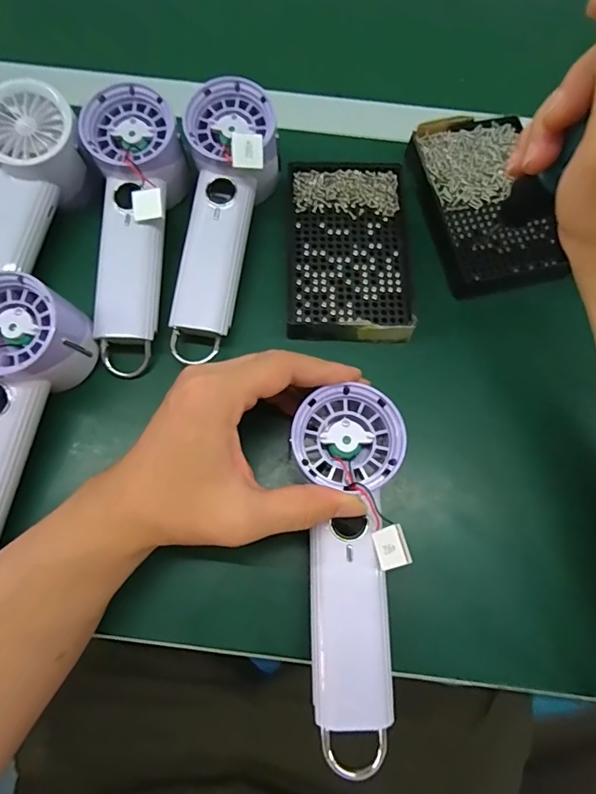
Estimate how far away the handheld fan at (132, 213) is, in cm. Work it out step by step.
Edge pixels: (116, 83), (139, 376)
Actual span ≈ 20.8 cm
Span in the image = √((139 − 116)² + (376 − 83)²) = 294 px
Focal length ≈ 460 px
Distance = focal length × actual span / span in the image = 460 × 20.8 / 294 = 32.5 cm
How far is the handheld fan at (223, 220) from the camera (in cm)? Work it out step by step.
Edge pixels: (232, 76), (211, 360)
Actual span ≈ 20.1 cm
Span in the image = √((232 − 211)² + (360 − 76)²) = 285 px
Distance = focal length × actual span / span in the image = 460 × 20.1 / 285 = 32.4 cm
